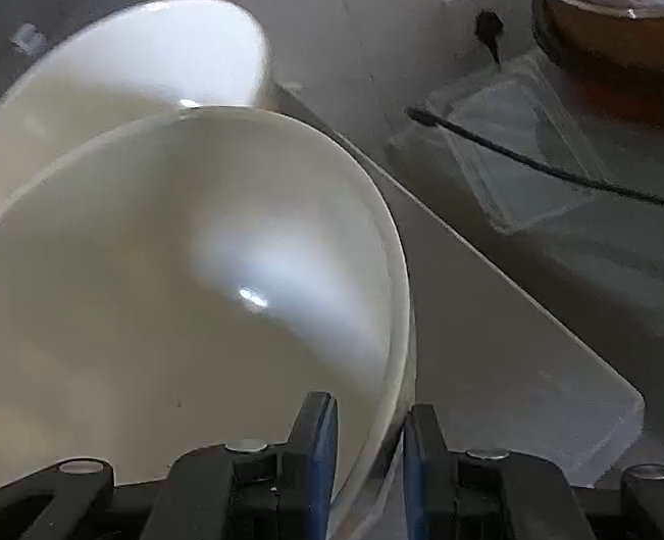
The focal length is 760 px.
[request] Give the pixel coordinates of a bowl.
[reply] (167, 294)
